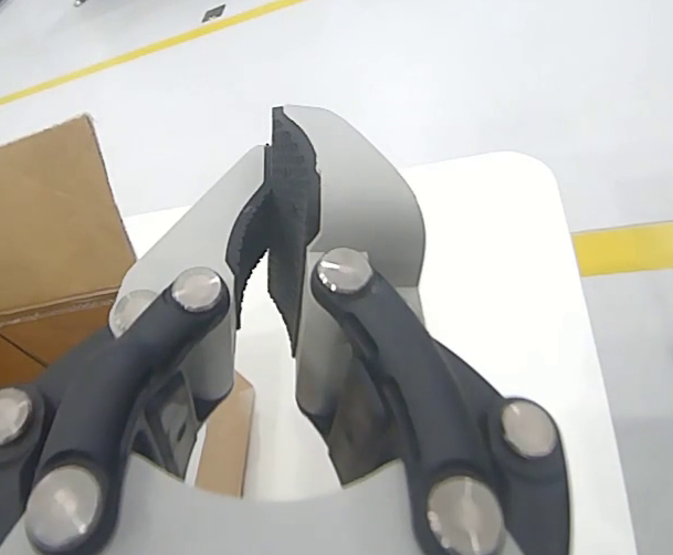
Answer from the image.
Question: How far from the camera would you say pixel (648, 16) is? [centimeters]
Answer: About 136.9 cm

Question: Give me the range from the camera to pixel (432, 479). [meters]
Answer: About 0.069 m

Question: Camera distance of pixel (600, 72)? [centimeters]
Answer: About 133.4 cm

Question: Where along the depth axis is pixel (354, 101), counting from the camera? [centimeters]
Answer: About 161.3 cm

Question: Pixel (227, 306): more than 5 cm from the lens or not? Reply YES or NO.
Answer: YES

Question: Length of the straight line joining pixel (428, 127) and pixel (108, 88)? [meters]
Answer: About 1.680 m

